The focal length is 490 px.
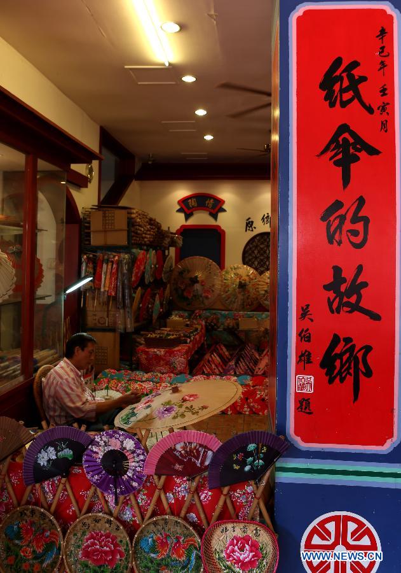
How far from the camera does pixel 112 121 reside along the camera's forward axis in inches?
280

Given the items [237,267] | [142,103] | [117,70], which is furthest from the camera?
[237,267]

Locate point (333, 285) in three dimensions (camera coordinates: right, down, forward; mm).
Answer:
(590, -4, 2193)

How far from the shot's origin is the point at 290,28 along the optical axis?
2.21m

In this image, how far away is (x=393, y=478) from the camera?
219 centimetres

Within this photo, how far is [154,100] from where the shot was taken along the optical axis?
6.19m

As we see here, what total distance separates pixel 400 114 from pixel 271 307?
3.76 feet

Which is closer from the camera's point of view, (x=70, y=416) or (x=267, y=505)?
(x=267, y=505)

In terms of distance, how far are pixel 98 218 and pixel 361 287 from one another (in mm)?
5017

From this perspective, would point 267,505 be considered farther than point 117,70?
No

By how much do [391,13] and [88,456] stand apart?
2.38 m

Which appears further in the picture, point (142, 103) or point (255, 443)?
point (142, 103)

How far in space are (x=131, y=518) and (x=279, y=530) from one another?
26.7 inches

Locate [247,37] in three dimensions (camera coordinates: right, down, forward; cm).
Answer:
(42, -223, 443)

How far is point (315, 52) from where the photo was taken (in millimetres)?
2195

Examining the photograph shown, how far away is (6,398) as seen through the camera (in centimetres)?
341

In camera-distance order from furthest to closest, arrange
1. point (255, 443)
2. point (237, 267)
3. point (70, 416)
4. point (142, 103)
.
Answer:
point (237, 267)
point (142, 103)
point (70, 416)
point (255, 443)

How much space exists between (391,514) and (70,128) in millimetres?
5616

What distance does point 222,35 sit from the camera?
4445mm

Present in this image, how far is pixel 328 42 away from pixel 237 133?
5.62m

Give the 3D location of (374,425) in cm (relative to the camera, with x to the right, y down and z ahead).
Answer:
(77, 62, 219)

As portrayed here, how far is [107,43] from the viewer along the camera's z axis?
464 cm

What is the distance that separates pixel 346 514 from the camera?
2.21 m
